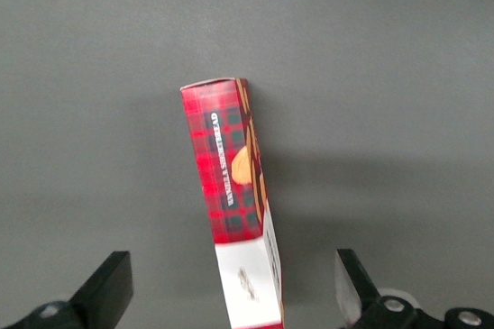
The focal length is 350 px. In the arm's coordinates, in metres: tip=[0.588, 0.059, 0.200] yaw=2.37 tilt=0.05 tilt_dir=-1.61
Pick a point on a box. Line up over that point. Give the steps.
Box: pixel (233, 215)
Going straight down, the gripper lands at: (244, 191)
Error right in the image ~ -0.008 m
Error up in the image ~ -0.019 m
Image right, in the arm's axes = (cos(yaw), sin(yaw)) = (cos(2.37), sin(2.37)) = (-0.717, 0.697)
Image up, in the arm's axes = (-sin(yaw), cos(yaw)) = (-0.697, -0.717)
Move = error right * image right + error up * image up = -0.008 * (-0.717, 0.697) + (-0.019) * (-0.697, -0.717) = (0.019, 0.008) m
New position = tip + move = (0.588, 0.059) + (0.019, 0.008) = (0.607, 0.067) m
Distance to move = sqrt(0.019**2 + 0.008**2) = 0.021 m
Lined up already (within 0.02 m)? 0.021 >= 0.02, so no
